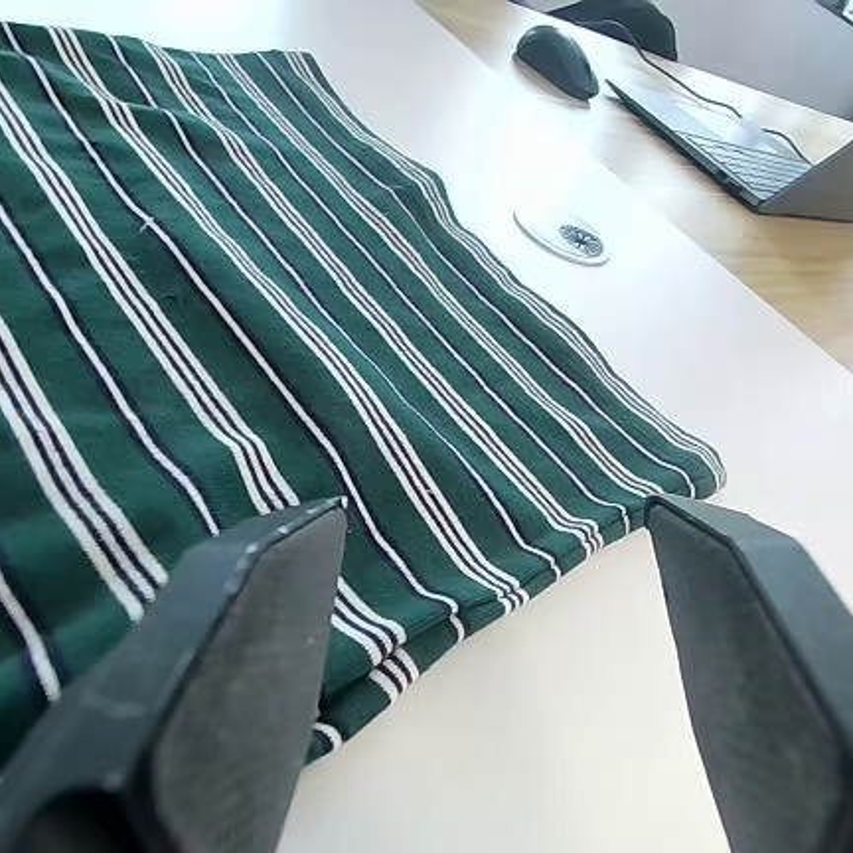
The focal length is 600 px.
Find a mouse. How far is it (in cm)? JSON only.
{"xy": [545, 48], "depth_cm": 55.3}
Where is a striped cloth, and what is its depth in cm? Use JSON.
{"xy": [160, 305], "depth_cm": 17.5}
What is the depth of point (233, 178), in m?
0.243
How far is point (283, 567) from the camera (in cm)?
7.8
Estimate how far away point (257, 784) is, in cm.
7.1
